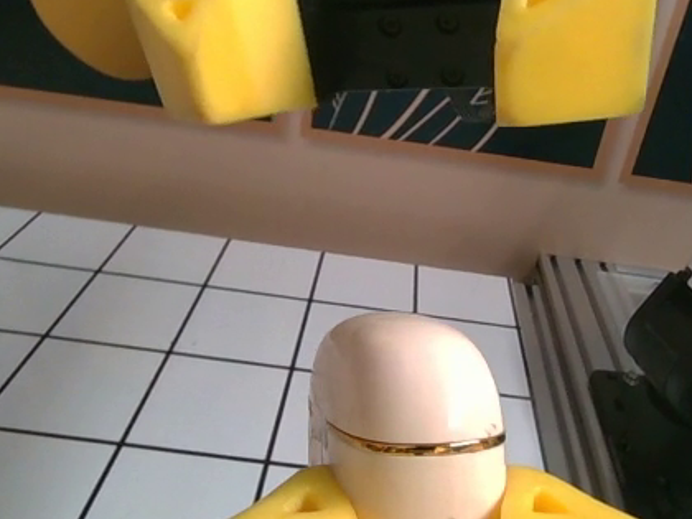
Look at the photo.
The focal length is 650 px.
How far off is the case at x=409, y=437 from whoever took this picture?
7.7 cm

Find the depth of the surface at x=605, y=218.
71.7 cm

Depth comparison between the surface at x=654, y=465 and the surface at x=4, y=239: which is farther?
the surface at x=4, y=239

